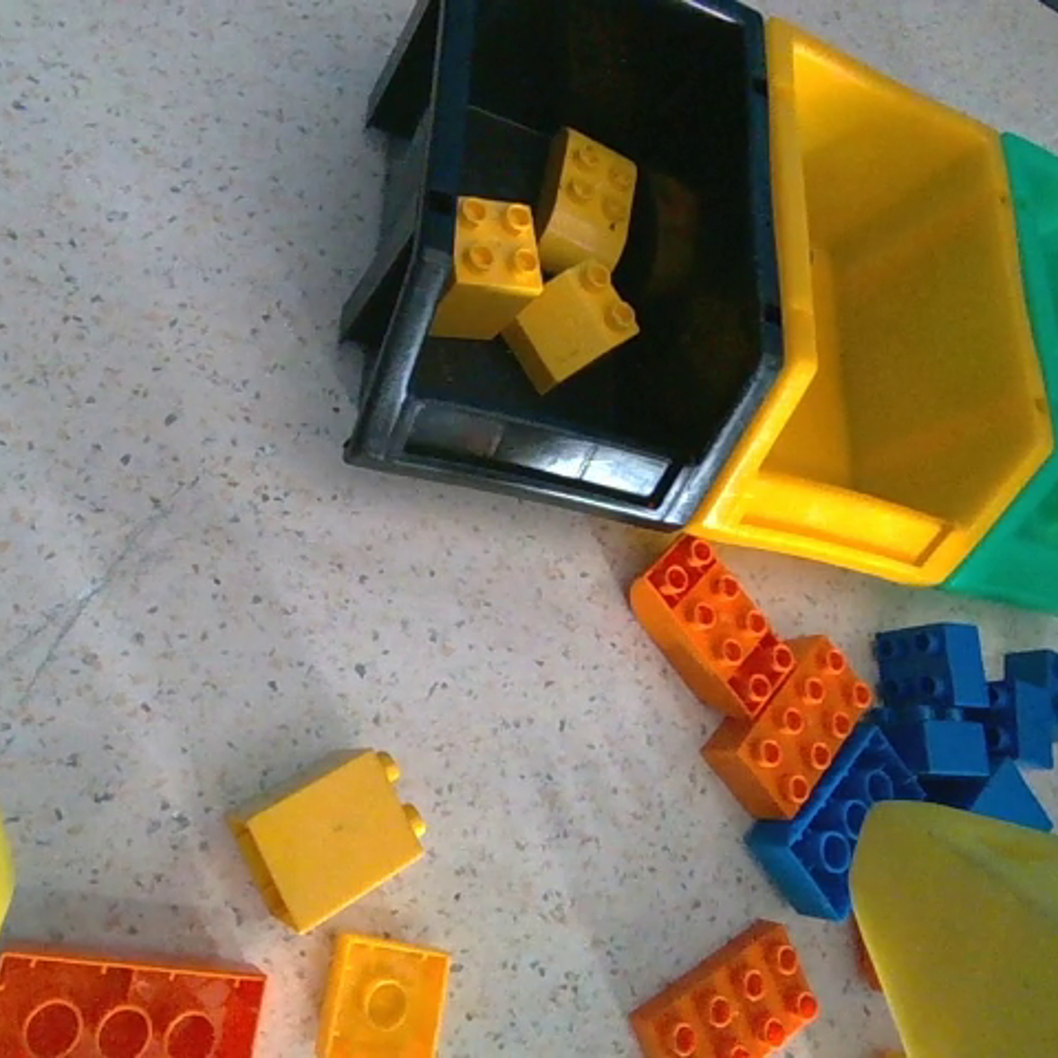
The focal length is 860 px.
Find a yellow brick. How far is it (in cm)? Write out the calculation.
Position in the image: (336, 836)
Opposite edges: (302, 781), (366, 894)
Span in the image = √((366 - 302)² + (894 - 781)²) = 130 px
Real span ≈ 3.3 cm
Distance = focal length · real span / span in the image = 860 · 3.3 / 130 = 21.8 cm
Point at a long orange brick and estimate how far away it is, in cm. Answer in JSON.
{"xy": [120, 1010], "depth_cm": 20.1}
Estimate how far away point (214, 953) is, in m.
0.23
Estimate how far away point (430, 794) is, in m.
0.27
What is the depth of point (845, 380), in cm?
37.9
